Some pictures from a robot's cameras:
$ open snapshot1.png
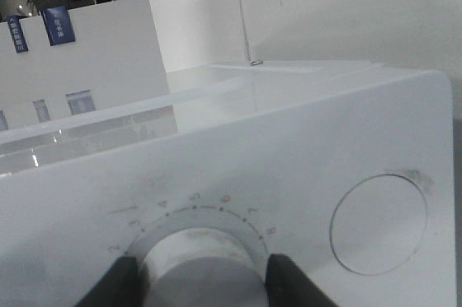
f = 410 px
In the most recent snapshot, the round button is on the right.
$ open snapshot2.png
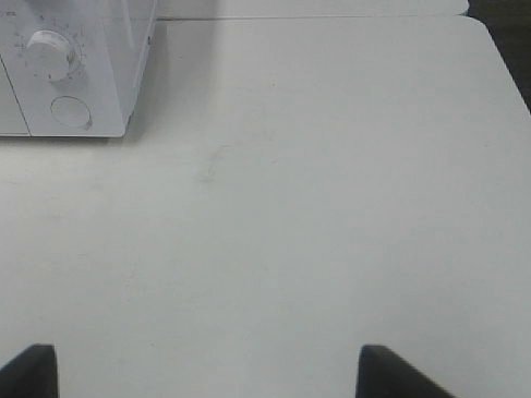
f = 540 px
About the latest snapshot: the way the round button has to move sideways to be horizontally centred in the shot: right.
